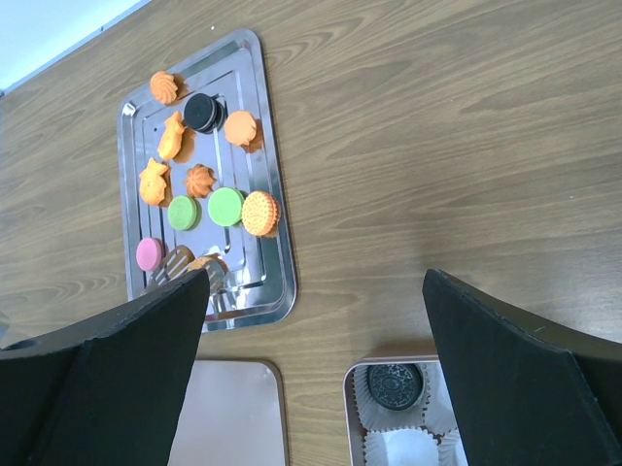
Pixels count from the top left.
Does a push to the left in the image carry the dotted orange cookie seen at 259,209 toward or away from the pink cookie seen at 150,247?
Toward.

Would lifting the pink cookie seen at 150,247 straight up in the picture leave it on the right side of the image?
No.

